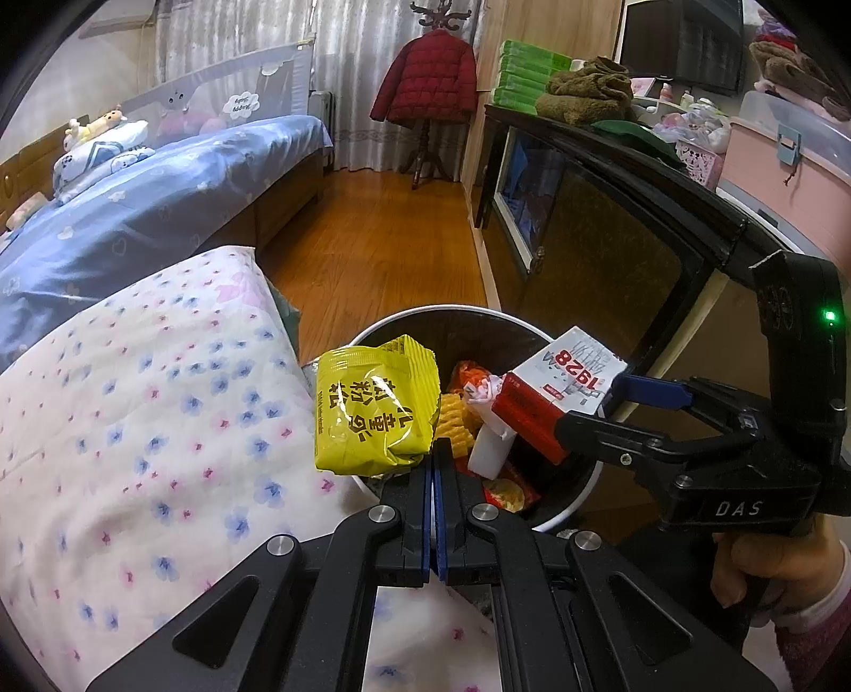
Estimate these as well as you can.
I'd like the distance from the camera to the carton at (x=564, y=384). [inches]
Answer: 6.3
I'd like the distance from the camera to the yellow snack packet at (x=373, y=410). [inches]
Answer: 4.1
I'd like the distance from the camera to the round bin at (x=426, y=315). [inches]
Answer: 11.1
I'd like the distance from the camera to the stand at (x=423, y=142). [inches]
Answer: 71.2
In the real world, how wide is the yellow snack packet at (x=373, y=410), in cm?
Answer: 4.3
